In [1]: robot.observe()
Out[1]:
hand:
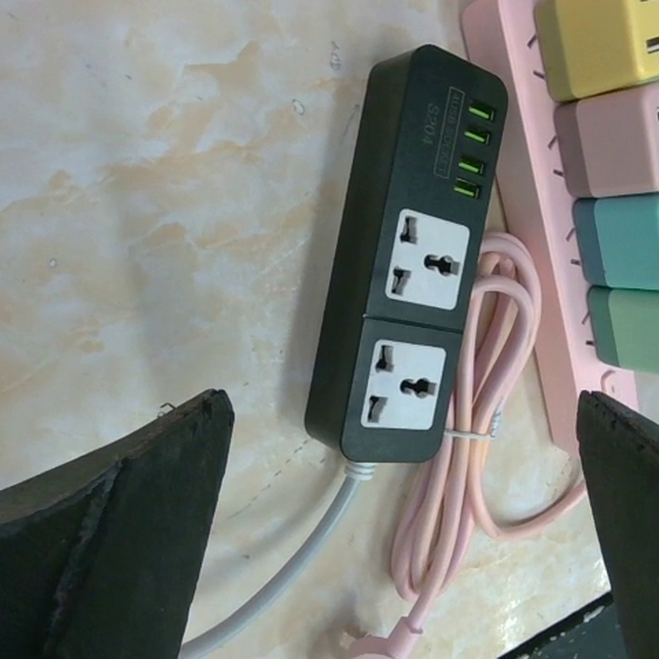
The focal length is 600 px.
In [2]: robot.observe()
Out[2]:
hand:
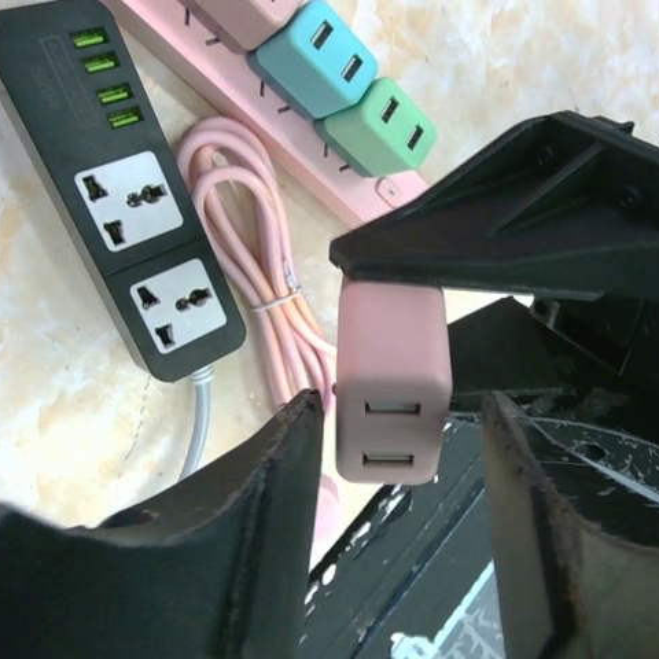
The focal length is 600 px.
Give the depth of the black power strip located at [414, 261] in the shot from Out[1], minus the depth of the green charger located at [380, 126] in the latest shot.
-4 centimetres
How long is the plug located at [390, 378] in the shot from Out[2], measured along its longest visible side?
5 centimetres
